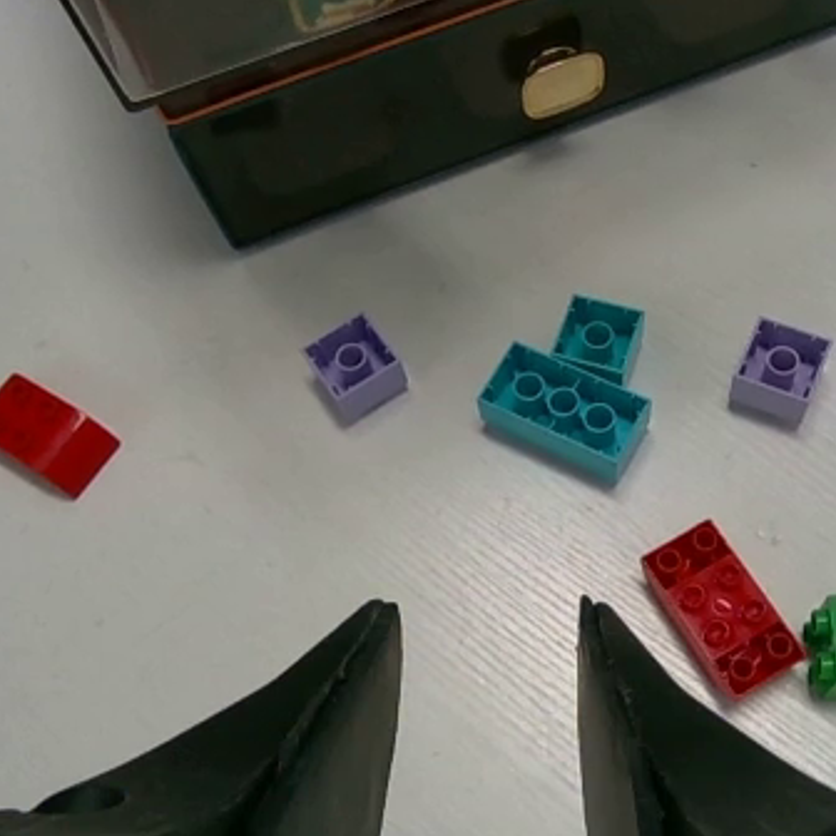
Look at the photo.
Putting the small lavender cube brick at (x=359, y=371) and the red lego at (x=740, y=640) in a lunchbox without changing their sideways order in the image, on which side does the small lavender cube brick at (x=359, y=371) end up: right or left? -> Left
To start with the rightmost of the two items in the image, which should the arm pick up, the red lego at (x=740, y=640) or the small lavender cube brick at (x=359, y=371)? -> The red lego
